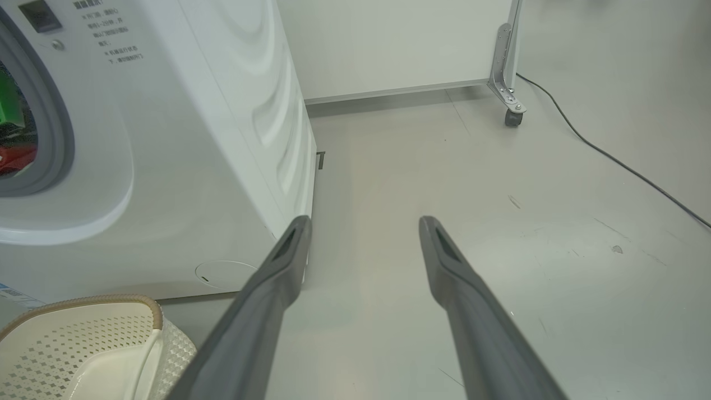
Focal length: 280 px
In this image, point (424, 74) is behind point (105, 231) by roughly 55.1 cm.
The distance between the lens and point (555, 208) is 63.3 cm.
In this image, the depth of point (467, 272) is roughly 8.3 cm.
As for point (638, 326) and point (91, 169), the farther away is point (638, 326).
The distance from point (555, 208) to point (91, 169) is 84.2 cm.
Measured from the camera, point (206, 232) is 38.6 cm away.
